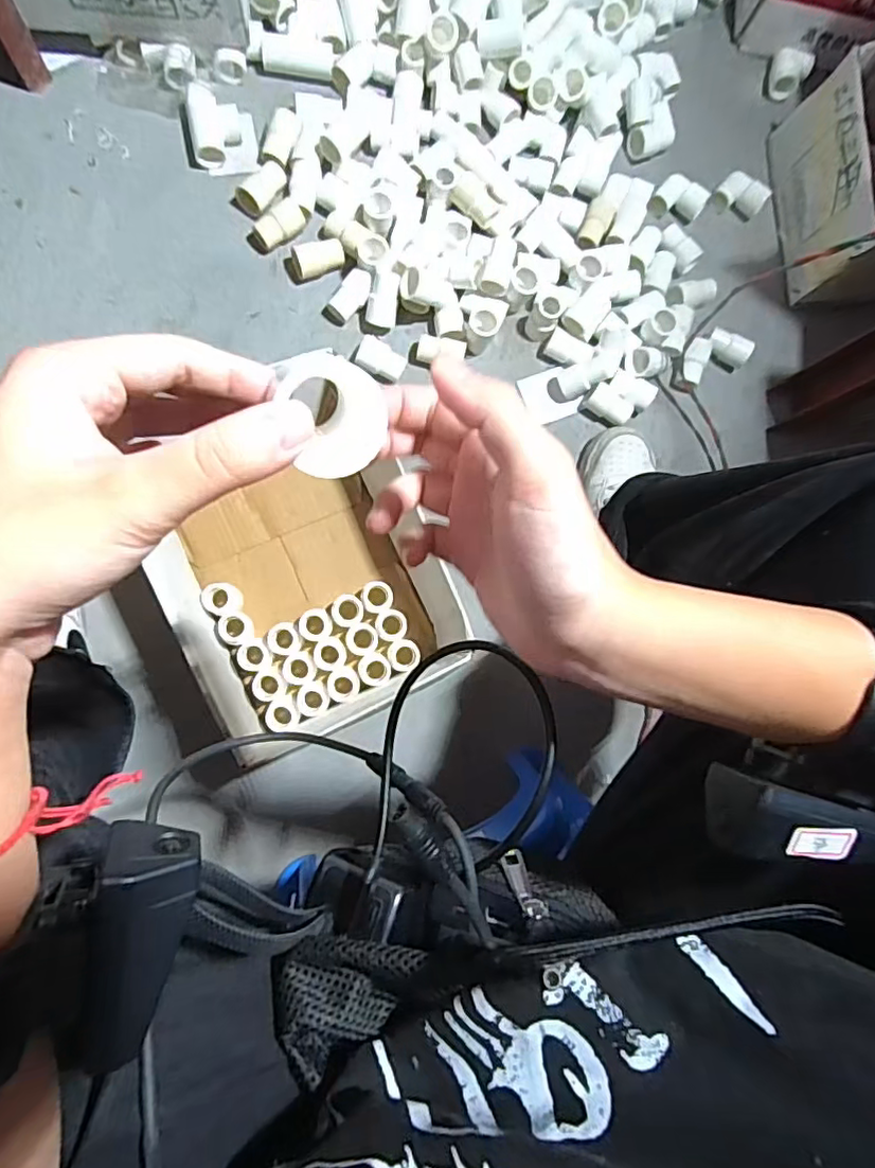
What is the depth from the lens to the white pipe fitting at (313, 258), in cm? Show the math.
Opposite edges: (288, 267), (344, 251)
True span parallel to the image plane ~ 6.3 cm
Span in the image = sqrt((344 - 288)**2 + (267 - 251)**2) = 58 px
Focal length ~ 620 px
Distance = focal length * true span / span in the image = 620 * 6.3 / 58 = 67.3 cm
